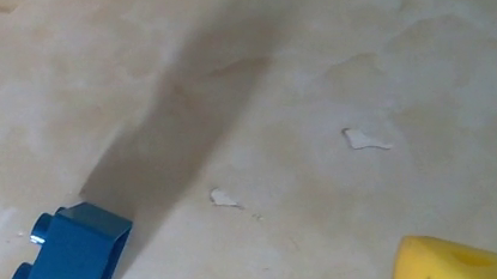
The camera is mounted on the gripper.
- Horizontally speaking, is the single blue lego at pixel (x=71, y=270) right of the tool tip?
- No
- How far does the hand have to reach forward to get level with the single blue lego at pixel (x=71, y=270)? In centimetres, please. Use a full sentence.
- The approach depth from the fingertips to the single blue lego at pixel (x=71, y=270) is about 2.9 cm.
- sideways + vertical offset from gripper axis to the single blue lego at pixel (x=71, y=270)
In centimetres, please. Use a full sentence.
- The in-plane displacement from the gripper axis to the single blue lego at pixel (x=71, y=270) amounts to 3.3 cm to the left and 3.4 cm down.
